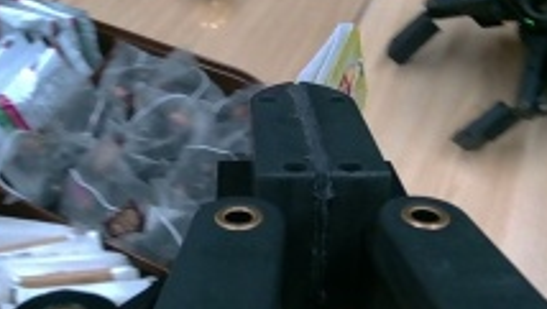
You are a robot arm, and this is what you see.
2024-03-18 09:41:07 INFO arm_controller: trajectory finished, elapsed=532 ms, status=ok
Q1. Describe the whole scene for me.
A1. A black gripper reaches out over a light wooden surface, with a small yellow and white packet at its tip. On the left is a brown container with compartments holding sheer mesh bags, shiny packets and white paper-like packets. Part of another black device is visible at the top right.

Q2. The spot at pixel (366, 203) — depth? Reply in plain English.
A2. It's 91 millimetres away.

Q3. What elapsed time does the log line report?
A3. The elapsed time is 532 ms.

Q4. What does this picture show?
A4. It shows a black gripper with a small yellow and white packet at its tip, beside a brown container of mesh bags and packets on a wooden surface.

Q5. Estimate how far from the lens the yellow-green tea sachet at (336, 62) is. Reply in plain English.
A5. Close to 170 millimetres.

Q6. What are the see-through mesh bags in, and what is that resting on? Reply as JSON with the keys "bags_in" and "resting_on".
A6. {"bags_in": "a brown tray or box", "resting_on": "a wooden table"}

